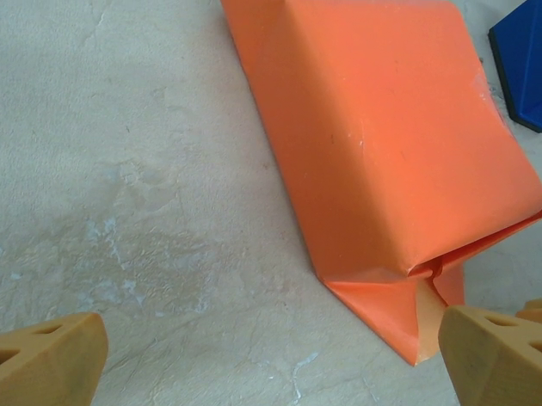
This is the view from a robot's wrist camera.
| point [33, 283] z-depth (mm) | 148 |
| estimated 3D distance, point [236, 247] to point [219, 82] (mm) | 117 |
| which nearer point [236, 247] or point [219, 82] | point [236, 247] |
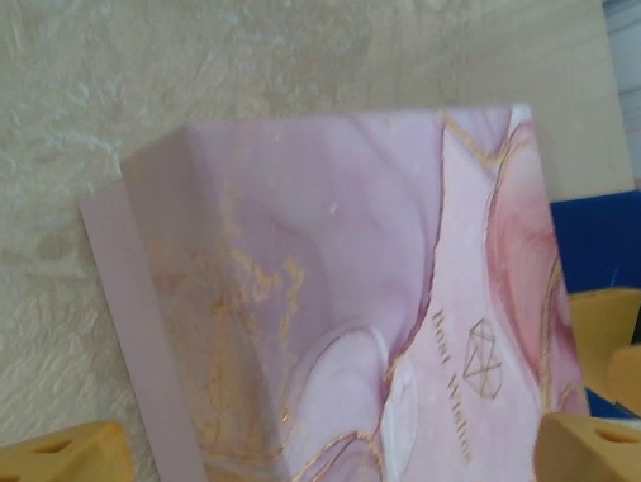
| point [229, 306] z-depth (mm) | 92 |
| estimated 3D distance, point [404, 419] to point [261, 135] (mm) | 75 |
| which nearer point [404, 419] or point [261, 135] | point [261, 135] |
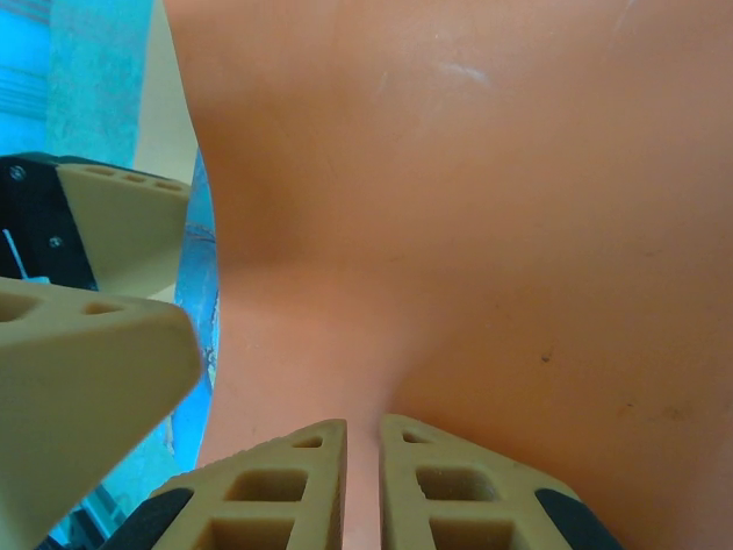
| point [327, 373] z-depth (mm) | 108 |
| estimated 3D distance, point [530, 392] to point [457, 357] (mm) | 14 |
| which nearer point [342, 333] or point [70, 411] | point [70, 411] |
